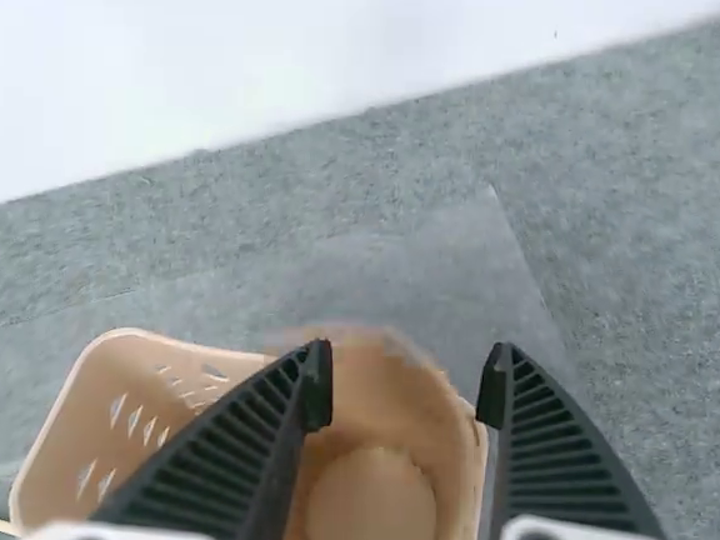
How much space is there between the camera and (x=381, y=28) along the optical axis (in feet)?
1.320

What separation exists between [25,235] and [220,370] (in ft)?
0.975

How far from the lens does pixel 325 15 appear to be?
15.06 inches

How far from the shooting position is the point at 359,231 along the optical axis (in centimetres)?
42.2

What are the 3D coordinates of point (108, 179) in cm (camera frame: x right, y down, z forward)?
(-20.3, -7.3, 46.1)

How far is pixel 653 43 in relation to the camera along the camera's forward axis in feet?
1.617

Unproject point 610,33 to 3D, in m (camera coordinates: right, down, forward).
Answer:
(0.209, -0.198, 0.466)

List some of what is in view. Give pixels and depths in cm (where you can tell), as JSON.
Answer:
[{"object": "paper cup", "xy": [371, 504]}, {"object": "basket", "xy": [89, 391], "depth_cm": 21.3}]

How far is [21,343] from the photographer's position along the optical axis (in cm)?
39.8

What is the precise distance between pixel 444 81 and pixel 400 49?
5.7cm

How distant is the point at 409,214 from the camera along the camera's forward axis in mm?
426

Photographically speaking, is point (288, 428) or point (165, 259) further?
point (165, 259)

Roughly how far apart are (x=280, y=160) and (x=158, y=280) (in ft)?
0.445

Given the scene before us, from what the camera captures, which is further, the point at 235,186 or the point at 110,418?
the point at 235,186

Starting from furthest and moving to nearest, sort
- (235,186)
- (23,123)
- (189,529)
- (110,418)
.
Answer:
(235,186), (23,123), (110,418), (189,529)

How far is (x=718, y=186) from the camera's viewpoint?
1.371 ft

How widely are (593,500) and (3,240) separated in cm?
47.6

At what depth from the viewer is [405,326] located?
0.383 m
